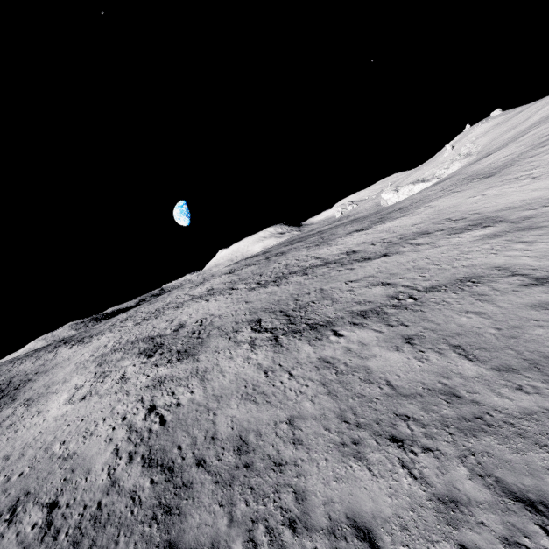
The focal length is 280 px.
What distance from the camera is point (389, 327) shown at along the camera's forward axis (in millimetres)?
16278

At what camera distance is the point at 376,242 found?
3612cm

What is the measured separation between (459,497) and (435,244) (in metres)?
23.3

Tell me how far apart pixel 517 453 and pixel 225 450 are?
990 cm

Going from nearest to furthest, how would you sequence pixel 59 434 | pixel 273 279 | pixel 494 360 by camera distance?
pixel 494 360
pixel 59 434
pixel 273 279

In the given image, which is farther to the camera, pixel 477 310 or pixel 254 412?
pixel 477 310

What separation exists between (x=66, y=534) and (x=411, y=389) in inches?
560

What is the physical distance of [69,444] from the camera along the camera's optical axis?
16.7 m

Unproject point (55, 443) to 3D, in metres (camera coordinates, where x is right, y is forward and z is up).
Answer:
(-13.71, 17.55, -10.61)

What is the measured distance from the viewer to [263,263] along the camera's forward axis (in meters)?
60.3

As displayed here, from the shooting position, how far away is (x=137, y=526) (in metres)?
9.63

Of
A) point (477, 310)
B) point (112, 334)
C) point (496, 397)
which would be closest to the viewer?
point (496, 397)

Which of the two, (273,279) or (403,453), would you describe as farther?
(273,279)

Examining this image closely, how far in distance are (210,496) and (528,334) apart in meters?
14.3

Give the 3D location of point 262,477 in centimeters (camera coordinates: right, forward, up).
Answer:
(-43, 980, -715)

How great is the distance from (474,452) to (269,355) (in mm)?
11689

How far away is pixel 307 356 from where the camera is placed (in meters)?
16.3

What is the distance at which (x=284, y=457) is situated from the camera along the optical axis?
10285 millimetres

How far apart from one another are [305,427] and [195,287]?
59933 mm

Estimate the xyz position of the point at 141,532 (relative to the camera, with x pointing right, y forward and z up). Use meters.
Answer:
(-4.47, 9.37, -8.69)

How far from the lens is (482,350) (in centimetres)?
1199

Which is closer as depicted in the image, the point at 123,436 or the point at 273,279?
the point at 123,436

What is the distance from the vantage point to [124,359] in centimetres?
3050
